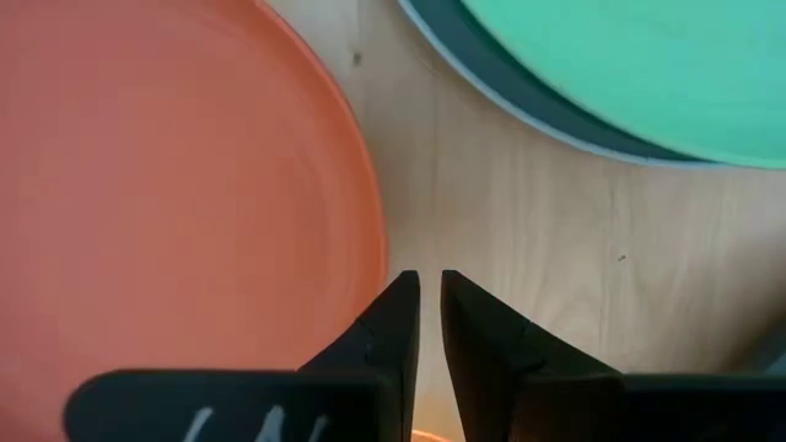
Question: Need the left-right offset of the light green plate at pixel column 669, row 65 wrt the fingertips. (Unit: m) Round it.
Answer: 0.08 right

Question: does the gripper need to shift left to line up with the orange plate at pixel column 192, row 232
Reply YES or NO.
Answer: YES

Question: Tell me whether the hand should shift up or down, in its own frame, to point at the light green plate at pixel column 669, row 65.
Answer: up

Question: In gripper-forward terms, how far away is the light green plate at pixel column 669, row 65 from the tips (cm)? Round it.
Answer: 5

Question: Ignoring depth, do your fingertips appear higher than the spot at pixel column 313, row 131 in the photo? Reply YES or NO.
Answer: NO

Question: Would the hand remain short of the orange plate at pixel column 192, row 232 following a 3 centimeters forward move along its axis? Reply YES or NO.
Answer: YES

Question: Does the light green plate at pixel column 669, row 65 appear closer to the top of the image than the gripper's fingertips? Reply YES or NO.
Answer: YES

